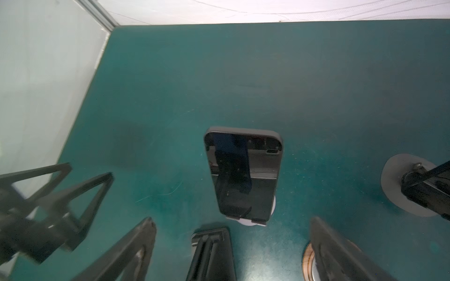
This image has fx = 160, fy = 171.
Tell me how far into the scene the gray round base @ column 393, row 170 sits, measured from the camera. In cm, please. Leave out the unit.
25
